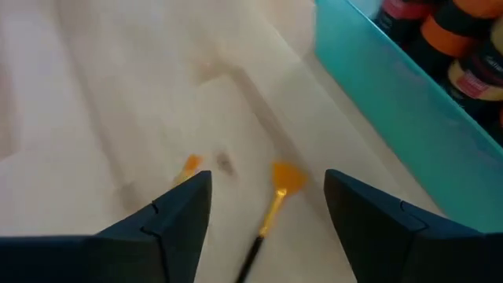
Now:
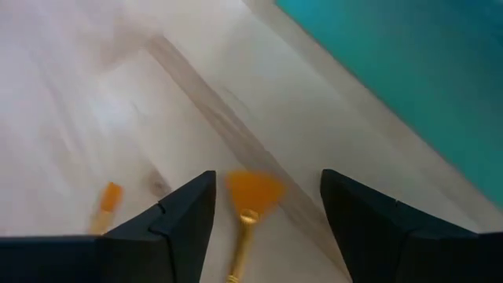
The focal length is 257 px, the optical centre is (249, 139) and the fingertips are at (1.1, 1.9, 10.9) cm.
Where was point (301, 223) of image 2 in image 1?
[313, 203]
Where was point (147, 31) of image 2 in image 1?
[232, 64]
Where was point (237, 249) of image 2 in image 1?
[269, 211]
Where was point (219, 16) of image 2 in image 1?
[281, 61]
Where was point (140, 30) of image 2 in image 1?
[227, 62]
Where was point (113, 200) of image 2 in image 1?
[194, 163]
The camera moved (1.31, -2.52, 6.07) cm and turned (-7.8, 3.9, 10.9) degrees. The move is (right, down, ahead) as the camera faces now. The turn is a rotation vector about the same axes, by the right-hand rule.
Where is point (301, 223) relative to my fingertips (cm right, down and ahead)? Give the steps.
Same point in image 1: (313, 203)
Lens distortion: small
With the camera's turn undone = (313, 203) rotated by (7.8, -3.9, -10.9) degrees = (301, 155)
Shift in y = 155 - 223 = -68 px
Pixels from centre = 155 - 139 = 16 px
Depth = (focal length * move down - pixels from centre * move ahead) / shift = (257 * (-2.52) - 16 * 6.07) / (-68) = (-647.64 - 97.12) / (-68) = -744.76 / (-68) = 11.0 cm
Right of the camera = (x - centre x) * depth / focal length = (301 - 249) * 11.0 / 257 = 2.2 cm
Down from the camera = (y - centre y) * depth / focal length = (223 - 139) * 11.0 / 257 = 3.6 cm
From the fingertips = (right, down, depth) - fingertips = (2.2, 3.6, 11.0) - (1.1, 1.9, 10.9) = (1.1, 1.7, 0.1) cm
Would closing now pinch that exact spot? maybe
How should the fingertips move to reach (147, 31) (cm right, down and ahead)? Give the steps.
Same point in image 1: (232, 64)
Lens distortion: small
With the camera's turn undone = (232, 64) rotated by (7.8, -3.9, -10.9) degrees = (195, 30)
Shift in x = 195 - 147 = 48 px
Pixels from centre = 195 - 249 = -54 px
Depth = (focal length * move right - pixels from centre * move ahead) / shift = (257 * 1.31 - (-54) * 6.07) / 48 = (336.67 - (-327.78)) / 48 = 664.45 / 48 = 13.8 cm
Right of the camera = (x - centre x) * depth / focal length = (147 - 249) * 13.8 / 257 = -5.5 cm
Down from the camera = (y - centre y) * depth / focal length = (31 - 139) * 13.8 / 257 = -5.8 cm
From the fingertips = (right, down, depth) - fingertips = (-5.5, -5.8, 13.8) - (1.1, 1.9, 10.9) = (-6.6, -7.7, 2.9) cm
Would closing now pinch that exact spot? no
